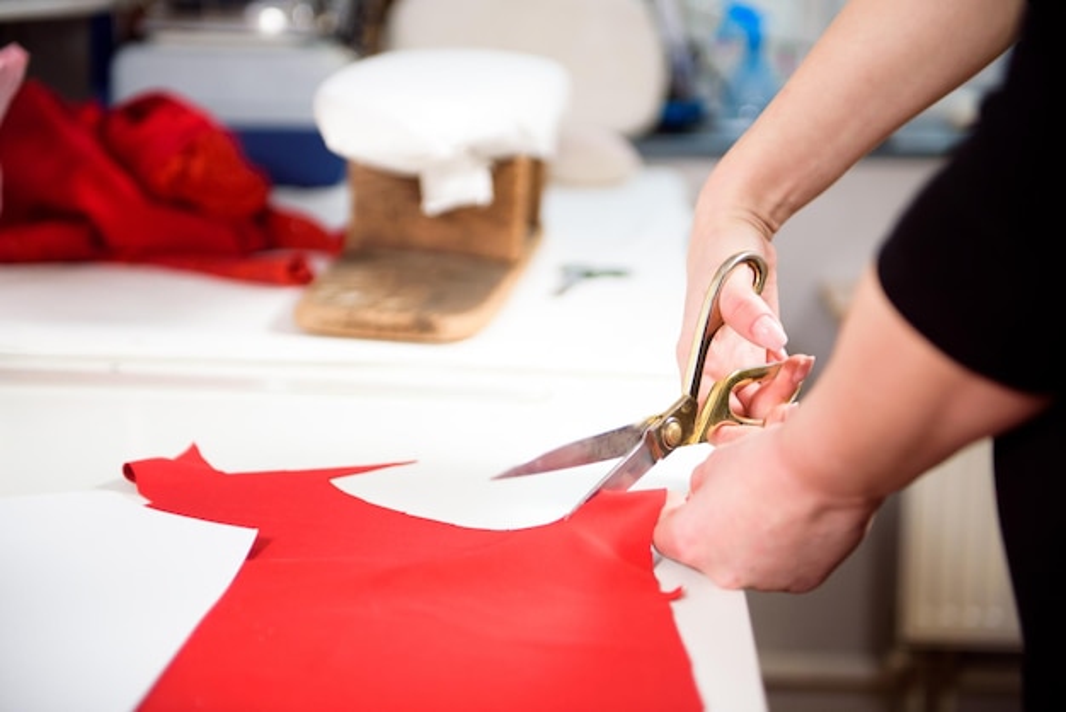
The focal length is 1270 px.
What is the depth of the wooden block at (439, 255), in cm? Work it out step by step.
Endpoints: (298, 326), (542, 161)
Real size ≈ 27.5 cm
Size in the image = √((542 − 298)² + (326 − 161)²) = 295 px
Depth = focal length × real size / size in the image = 1270 × 27.5 / 295 = 118.4 cm
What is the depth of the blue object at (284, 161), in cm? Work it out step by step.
Endpoints: (235, 129), (344, 176)
Real size ≈ 14.5 cm
Size in the image = √((344 − 235)² + (176 − 129)²) = 119 px
Depth = focal length × real size / size in the image = 1270 × 14.5 / 119 = 154.7 cm
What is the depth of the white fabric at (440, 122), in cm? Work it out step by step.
Endpoints: (312, 106), (568, 106)
Real size ≈ 22.6 cm
Size in the image = 568 − 312 = 256 px
Depth = focal length × real size / size in the image = 1270 × 22.6 / 256 = 112.1 cm
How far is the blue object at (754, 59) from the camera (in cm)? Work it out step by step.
Endpoints: (741, 0), (753, 119)
Real size ≈ 19.0 cm
Size in the image = √((753 − 741)² + (119 − 0)²) = 120 px
Depth = focal length × real size / size in the image = 1270 × 19.0 / 120 = 201.1 cm
